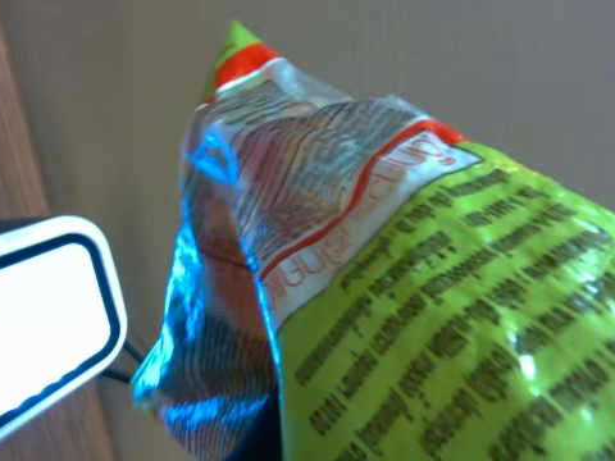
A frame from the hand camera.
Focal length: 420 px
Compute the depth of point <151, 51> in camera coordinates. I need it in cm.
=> 26.4 cm.
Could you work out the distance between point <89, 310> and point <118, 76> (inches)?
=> 6.0 in.
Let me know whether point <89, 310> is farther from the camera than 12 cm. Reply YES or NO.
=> YES.
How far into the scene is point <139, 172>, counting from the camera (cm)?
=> 28.9 cm.
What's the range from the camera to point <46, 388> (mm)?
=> 204 mm.
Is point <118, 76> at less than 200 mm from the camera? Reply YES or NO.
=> NO.
